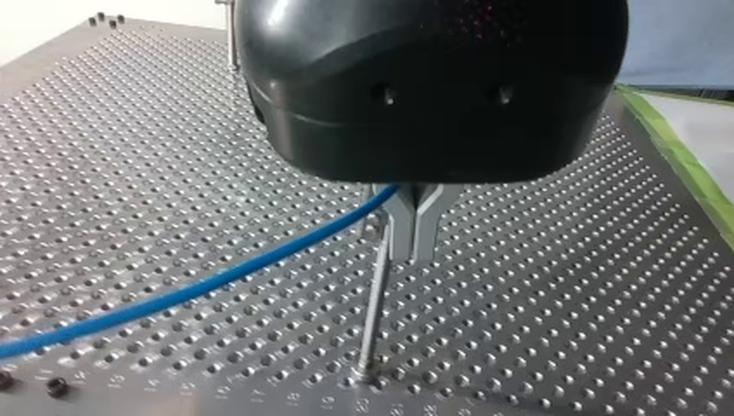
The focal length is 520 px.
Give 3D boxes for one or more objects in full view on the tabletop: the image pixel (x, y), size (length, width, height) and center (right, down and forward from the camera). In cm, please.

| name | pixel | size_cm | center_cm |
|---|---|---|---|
| metal rod | [362, 368] | [0.9, 0.9, 9.8] | [0.3, 6.2, 29.1] |

